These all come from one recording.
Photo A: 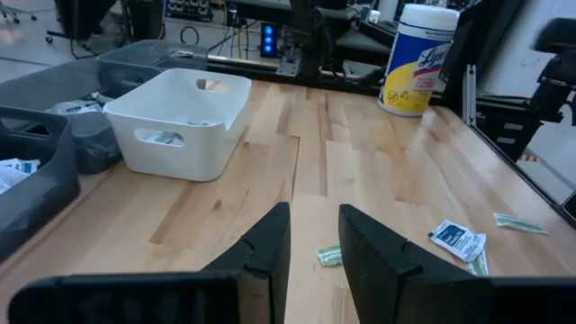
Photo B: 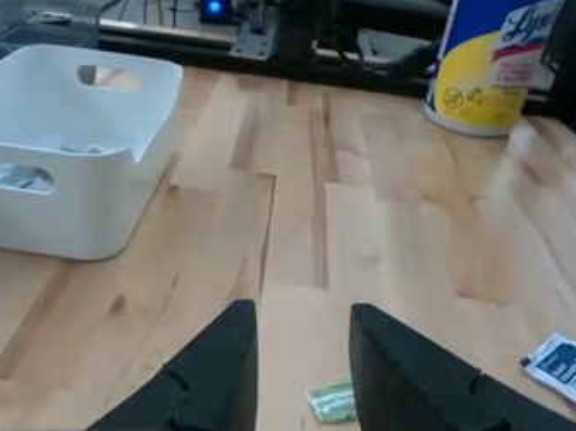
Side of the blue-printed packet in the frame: right.
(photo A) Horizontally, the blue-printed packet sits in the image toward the right.
